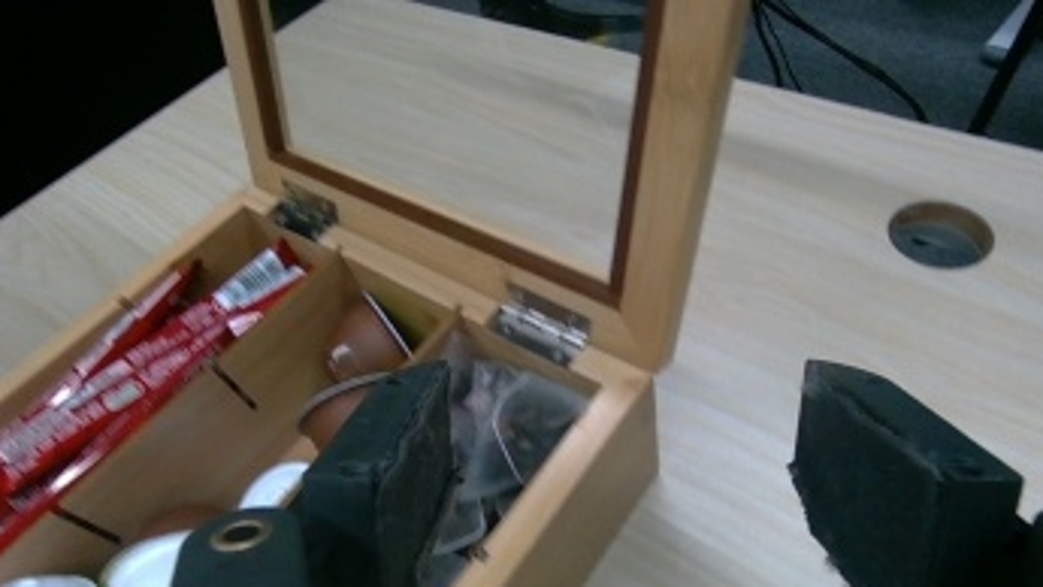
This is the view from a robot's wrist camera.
<question>Could you estimate how far the hinge located at (533, 325) is from the camera?</question>
<answer>0.242 m</answer>
<question>How far should the jaws open to grab the hinge located at (533, 325)?</question>
<answer>0.018 m</answer>
